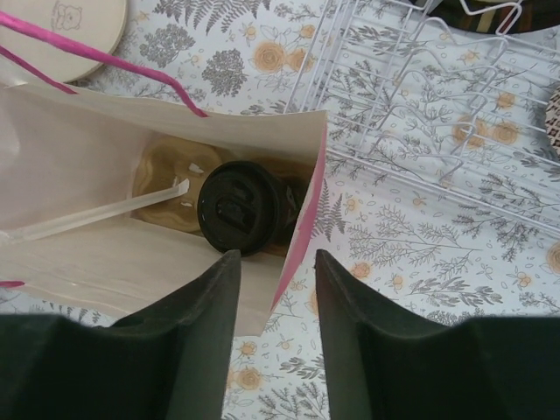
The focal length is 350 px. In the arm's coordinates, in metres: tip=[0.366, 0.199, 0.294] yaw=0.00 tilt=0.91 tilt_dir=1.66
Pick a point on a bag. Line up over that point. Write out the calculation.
Bag: pixel (47, 146)
Spot straight below the gripper: (308, 237)
Gap right in the image ≈ -0.178 m
Gap up in the image ≈ 0.071 m
Image right, in the arm's axes = (cos(yaw), sin(yaw)) = (cos(0.00), sin(0.00)) = (1.000, 0.000)
Image up, in the arm's axes = (-sin(yaw), cos(yaw)) = (0.000, 1.000)
Move = gap right × image right + gap up × image up = -0.178 × (1.000, 0.000) + 0.071 × (0.000, 1.000) = (-0.178, 0.071) m
New position = tip + move = (0.366, 0.199) + (-0.178, 0.071) = (0.188, 0.270) m
Distance to move = √((-0.178)² + 0.071²) = 0.192 m
Already lined up (within 0.02 m)? 0.192 ≥ 0.02, so no
